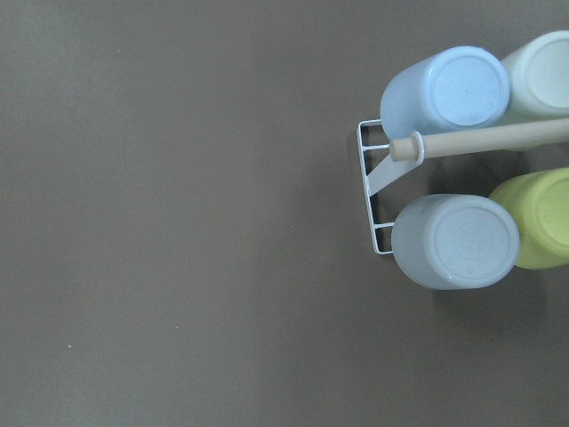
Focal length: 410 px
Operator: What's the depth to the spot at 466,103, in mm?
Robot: Depth: 270 mm.
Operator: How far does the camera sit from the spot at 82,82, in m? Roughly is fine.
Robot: I'd say 0.43 m.
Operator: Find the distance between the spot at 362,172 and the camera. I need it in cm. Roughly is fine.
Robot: I'd say 41 cm.
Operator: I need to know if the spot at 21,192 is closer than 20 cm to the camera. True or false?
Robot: false
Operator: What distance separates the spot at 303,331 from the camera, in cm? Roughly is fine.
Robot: It's roughly 40 cm from the lens.
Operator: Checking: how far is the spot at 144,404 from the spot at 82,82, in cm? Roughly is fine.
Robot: About 33 cm.
